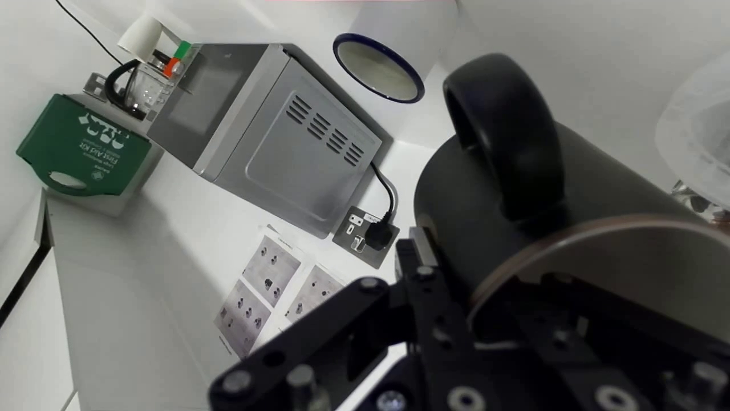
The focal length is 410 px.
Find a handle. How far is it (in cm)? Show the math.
Pixel: (495, 103)
Endpoints: (472, 61), (546, 209)
Size in the image = √((546 − 472)² + (209 − 61)²) = 165 px
Actual size ≈ 5.1 cm
Depth = focal length × actual size ÷ size in the image = 410 × 5.1 ÷ 165 = 12.7 cm
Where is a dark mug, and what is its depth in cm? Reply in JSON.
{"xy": [533, 207], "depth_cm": 12.1}
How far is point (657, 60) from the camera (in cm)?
29.6
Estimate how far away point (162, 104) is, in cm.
78.5
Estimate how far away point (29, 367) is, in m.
0.70
